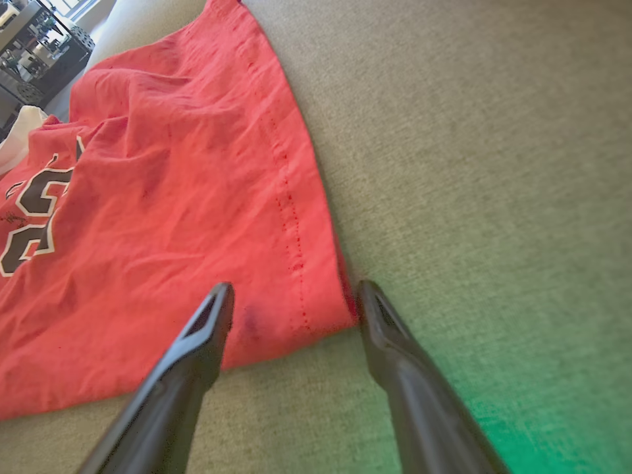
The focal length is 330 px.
| measured depth of the surface at (277, 451) (mm) | 95 |
| camera distance difference the surface at (179, 120) vs the surface at (199, 246) (mm) | 25 |
| camera-nearest of the surface at (143, 151) and the surface at (67, 431) | surface at (67, 431) |
| distance camera to the surface at (60, 172) (mm) | 206 |
| 3D distance between the surface at (60, 172) and the surface at (199, 246) (mm) | 155 |
